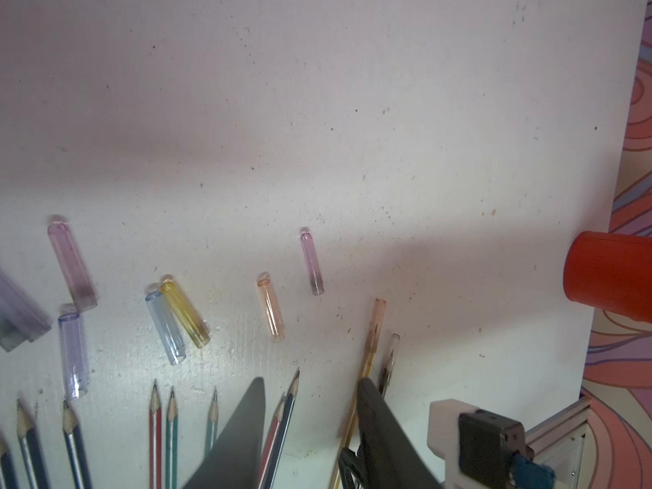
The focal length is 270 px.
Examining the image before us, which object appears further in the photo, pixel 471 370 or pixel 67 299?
pixel 471 370

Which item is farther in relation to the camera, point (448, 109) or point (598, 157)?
point (598, 157)

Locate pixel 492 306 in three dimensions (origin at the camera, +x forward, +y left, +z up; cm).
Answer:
(35.3, -20.6, -7.2)

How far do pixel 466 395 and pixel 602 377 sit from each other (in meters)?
0.381

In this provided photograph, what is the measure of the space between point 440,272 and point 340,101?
19.1 cm

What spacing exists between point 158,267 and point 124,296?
0.025 metres

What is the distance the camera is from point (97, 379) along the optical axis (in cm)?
16.2

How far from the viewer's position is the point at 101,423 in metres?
0.167

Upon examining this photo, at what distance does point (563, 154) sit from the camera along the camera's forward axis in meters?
0.380

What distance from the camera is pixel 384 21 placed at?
0.223 metres

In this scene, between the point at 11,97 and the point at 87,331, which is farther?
the point at 87,331

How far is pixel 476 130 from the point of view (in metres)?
0.294

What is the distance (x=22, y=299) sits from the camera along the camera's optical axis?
0.459 ft

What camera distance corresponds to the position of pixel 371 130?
23.2cm

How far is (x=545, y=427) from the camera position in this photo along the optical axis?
473 mm

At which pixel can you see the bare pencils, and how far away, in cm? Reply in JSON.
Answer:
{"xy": [155, 432], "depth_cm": 18.3}

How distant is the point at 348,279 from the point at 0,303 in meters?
0.220

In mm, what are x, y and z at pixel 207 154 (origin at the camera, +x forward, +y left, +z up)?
(174, 78, 55)
